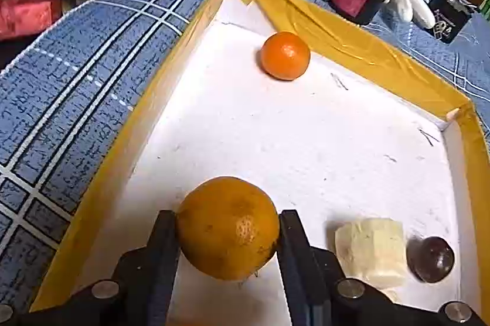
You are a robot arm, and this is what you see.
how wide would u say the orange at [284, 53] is 1.3 in
